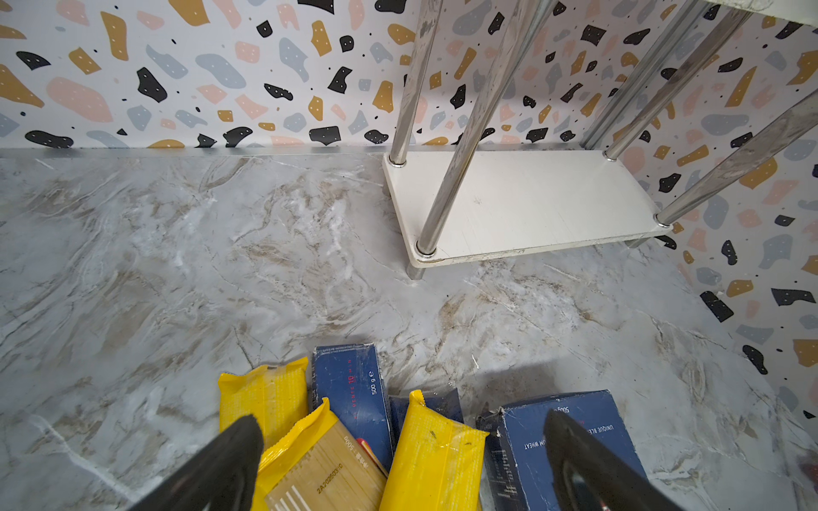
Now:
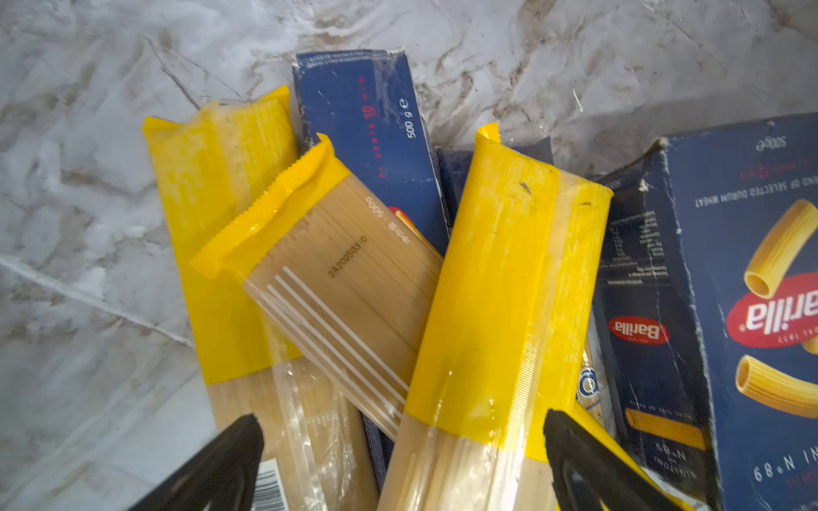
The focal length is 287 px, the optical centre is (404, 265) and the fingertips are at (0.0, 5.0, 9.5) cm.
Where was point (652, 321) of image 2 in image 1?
out of view
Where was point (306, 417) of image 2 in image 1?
out of view
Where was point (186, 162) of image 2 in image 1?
[243, 408]
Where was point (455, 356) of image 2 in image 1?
out of view
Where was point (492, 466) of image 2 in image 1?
out of view
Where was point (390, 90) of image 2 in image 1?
[364, 367]
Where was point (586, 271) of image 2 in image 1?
[469, 490]
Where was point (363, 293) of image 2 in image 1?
[336, 504]
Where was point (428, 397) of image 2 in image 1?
out of view
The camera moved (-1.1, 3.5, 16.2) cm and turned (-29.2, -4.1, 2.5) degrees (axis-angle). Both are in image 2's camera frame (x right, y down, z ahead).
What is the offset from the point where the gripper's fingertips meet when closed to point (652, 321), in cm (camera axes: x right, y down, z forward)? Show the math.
Same point in image 1: out of view, so can't triangulate
Depth ≈ 16.9 cm
Right of the camera ≈ 14.6 cm
Down from the camera ≈ 3.1 cm
From the fingertips = (right, down, depth) - fingertips = (14.6, 3.1, 16.9) - (0.0, 5.0, 9.5) = (14.6, -1.9, 7.4) cm
Would closing now pinch that exact spot? no
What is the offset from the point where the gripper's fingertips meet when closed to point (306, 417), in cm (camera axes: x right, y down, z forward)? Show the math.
Same point in image 1: out of view, so can't triangulate
Depth ≈ 16.2 cm
Right of the camera ≈ -5.5 cm
Down from the camera ≈ 8.0 cm
From the fingertips = (right, down, depth) - fingertips = (-5.5, 8.0, 16.2) - (0.0, 5.0, 9.5) = (-5.5, 3.0, 6.7) cm
Would closing now pinch that exact spot? no
